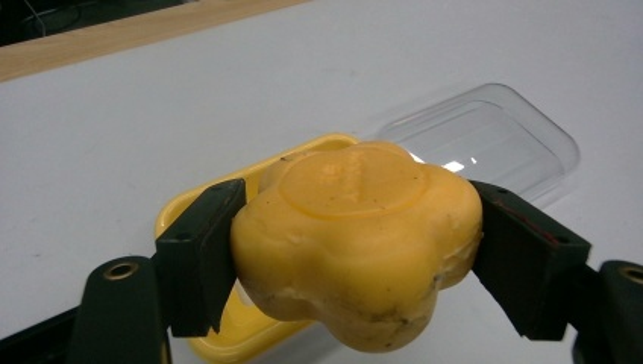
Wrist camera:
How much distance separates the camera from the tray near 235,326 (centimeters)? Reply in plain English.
16.9 cm or so.
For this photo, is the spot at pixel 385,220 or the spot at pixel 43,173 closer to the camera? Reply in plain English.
The spot at pixel 385,220, it seems.
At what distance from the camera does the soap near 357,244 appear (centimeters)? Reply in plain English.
Depth: 6.6 cm.
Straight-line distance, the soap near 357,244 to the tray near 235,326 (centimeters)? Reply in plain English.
Roughly 13.1 cm.
